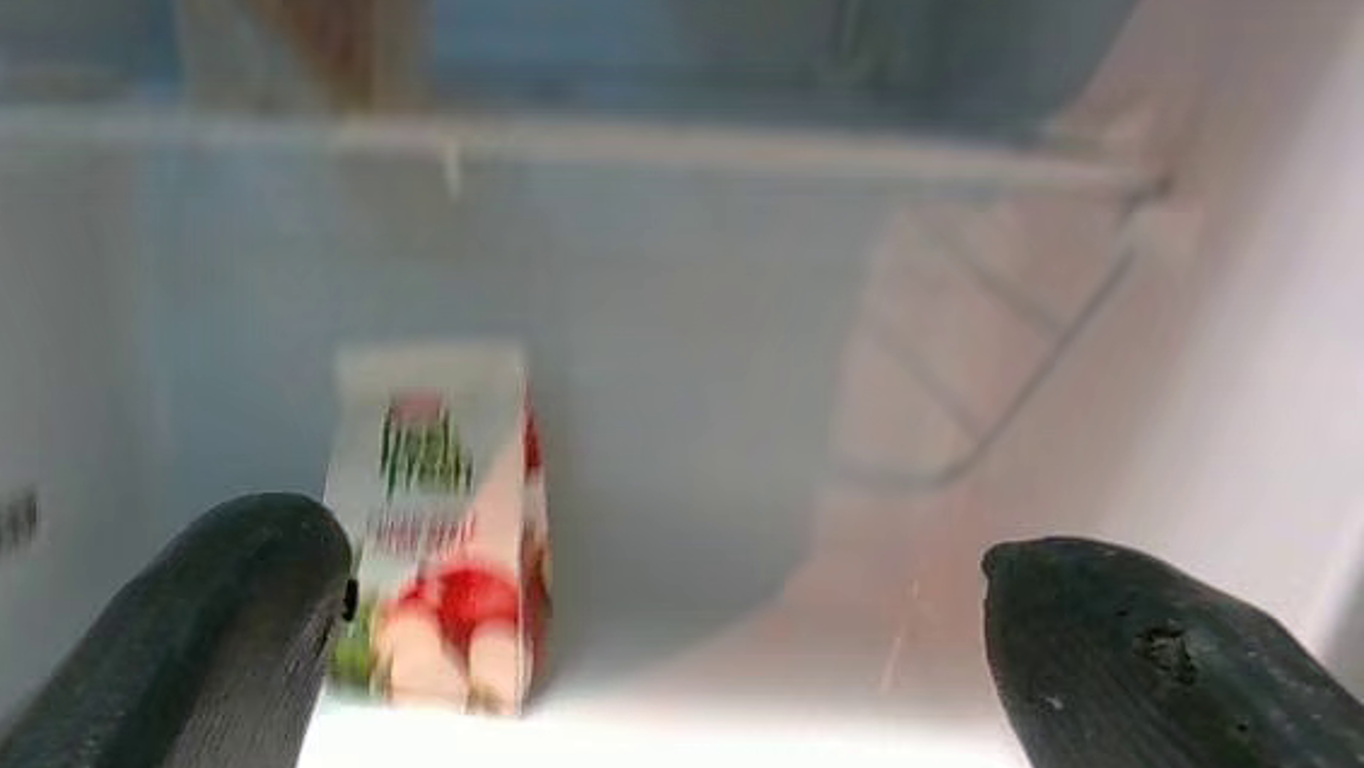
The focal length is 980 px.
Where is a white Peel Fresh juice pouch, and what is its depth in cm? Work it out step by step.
Position in the image: (433, 489)
Edges: (433, 344), (442, 706)
Apparent span = sqrt((442 - 433)^2 + (706 - 344)^2) = 362 px
True span ≈ 12.0 cm
Depth = focal length * true span / apparent span = 980 * 12.0 / 362 = 32.5 cm
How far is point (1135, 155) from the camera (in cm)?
25.5
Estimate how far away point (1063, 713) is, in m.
0.085
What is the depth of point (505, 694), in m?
0.323
